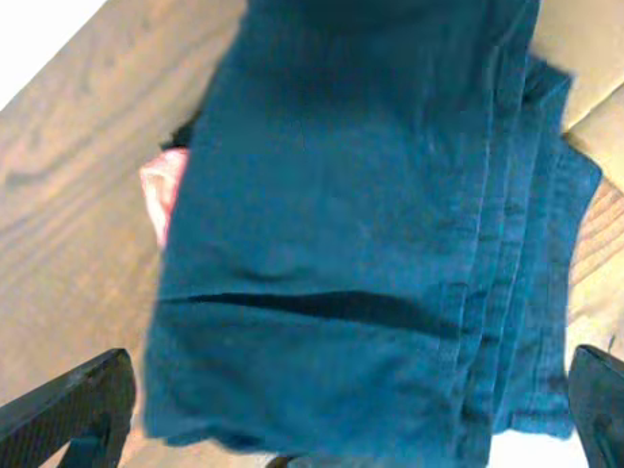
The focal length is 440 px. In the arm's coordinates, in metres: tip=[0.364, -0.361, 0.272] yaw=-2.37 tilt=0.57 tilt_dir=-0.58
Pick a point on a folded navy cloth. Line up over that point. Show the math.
Folded navy cloth: pixel (367, 213)
Going straight down, the gripper lands at: (387, 319)
Offset right in the picture ≈ -0.012 m
Offset up in the picture ≈ 0.062 m
Picture right, in the arm's axes = (cos(yaw), sin(yaw)) = (cos(-2.37), sin(-2.37)) = (-0.717, -0.697)
Picture up, in the arm's axes = (-sin(yaw), cos(yaw)) = (0.697, -0.717)
Move = offset right × picture right + offset up × picture up = -0.012 × (-0.717, -0.697) + 0.062 × (0.697, -0.717) = (0.052, -0.036) m
Goal = tip + move = (0.364, -0.361) + (0.052, -0.036) = (0.416, -0.397) m
Length of the move = √(0.052² + (-0.036)²) = 0.063 m
Lined up already (within 0.02 m)? 0.063 ≥ 0.02, so no
